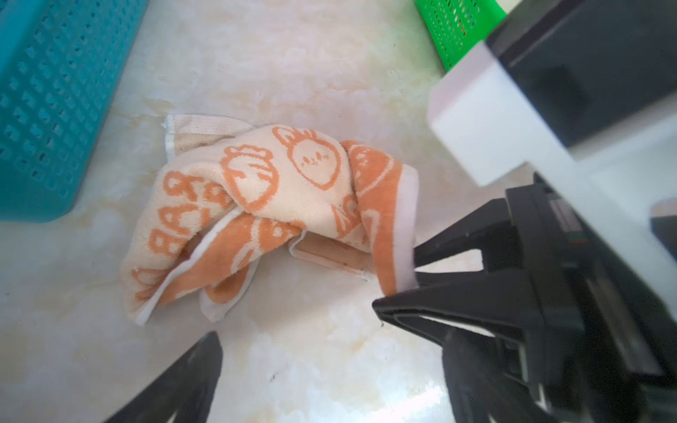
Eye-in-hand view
### Taking depth into account, what's the distance between the peach towel located at (293, 175) and the point at (177, 143)? Give it in millimeters. Answer in JSON.
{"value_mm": 127}

### Compute the norm of the vector from the point at (357, 344) to the point at (91, 30). Give it in millimeters. Answer in JSON.
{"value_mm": 306}

### The peach towel located at (293, 175) — depth? Give it in millimeters. Answer in JSON.
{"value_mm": 169}

